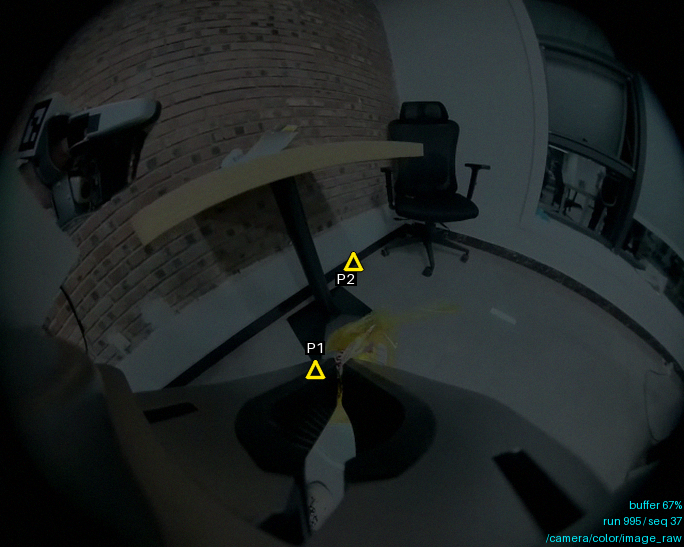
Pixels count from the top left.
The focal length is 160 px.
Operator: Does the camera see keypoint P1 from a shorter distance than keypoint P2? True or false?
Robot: True
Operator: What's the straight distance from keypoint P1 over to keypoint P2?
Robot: 114.4cm
